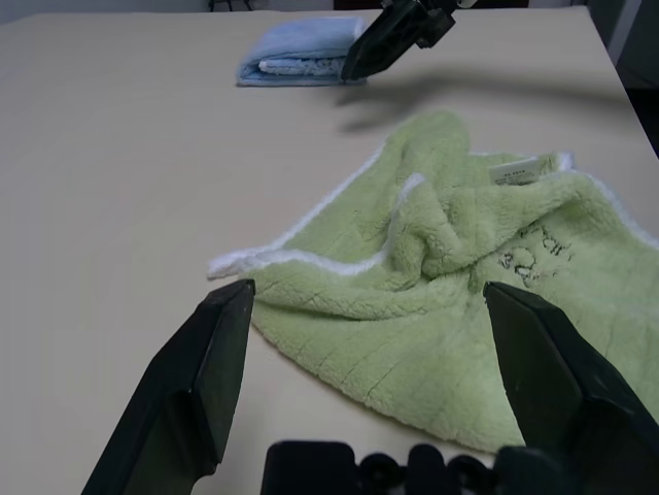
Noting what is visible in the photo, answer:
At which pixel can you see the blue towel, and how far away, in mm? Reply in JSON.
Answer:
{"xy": [304, 62], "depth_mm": 507}

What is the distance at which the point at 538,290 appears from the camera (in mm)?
226

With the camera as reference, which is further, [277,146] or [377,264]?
[277,146]

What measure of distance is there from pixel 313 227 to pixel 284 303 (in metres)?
0.075

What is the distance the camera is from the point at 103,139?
1.453 feet

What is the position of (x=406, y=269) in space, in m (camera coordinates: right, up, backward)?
(0.044, -0.010, -0.238)

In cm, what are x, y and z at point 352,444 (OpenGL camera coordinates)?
(1.0, -8.8, -18.8)

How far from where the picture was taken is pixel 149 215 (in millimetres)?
332

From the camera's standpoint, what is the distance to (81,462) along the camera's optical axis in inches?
7.45

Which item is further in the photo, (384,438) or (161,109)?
(161,109)

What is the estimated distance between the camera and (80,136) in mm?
454

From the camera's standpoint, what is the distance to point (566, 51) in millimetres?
536

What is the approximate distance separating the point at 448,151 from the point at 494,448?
22.6 cm

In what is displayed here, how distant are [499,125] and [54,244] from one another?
408 mm

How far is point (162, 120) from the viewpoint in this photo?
0.468 metres

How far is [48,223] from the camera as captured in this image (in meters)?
0.334

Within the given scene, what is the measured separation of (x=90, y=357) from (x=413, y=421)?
18.3 cm

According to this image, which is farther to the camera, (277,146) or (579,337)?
(277,146)
